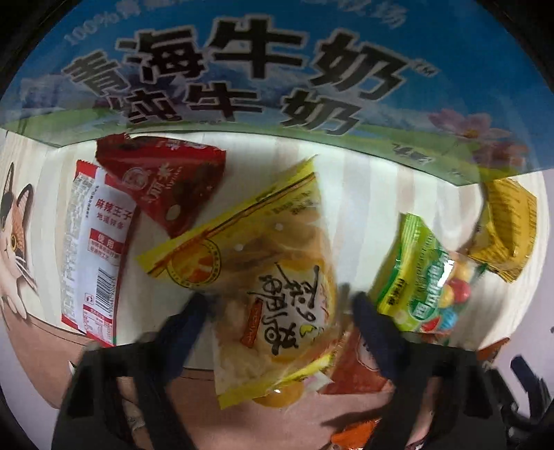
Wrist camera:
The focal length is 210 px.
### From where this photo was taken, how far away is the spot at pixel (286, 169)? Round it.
10 cm

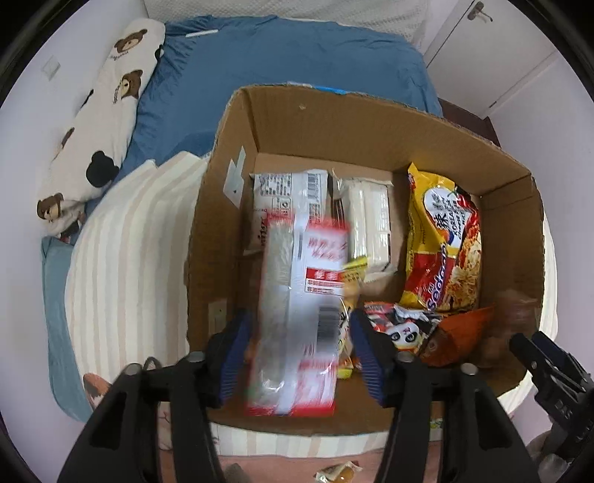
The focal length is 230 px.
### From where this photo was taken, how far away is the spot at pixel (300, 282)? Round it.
11 cm

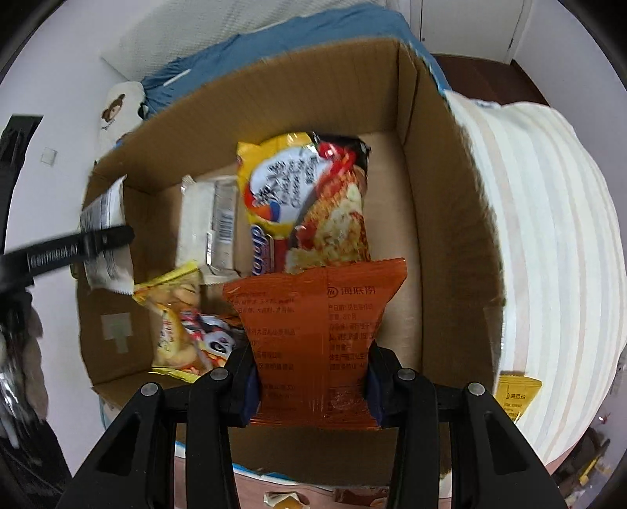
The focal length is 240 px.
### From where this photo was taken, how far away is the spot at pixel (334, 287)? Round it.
9 cm

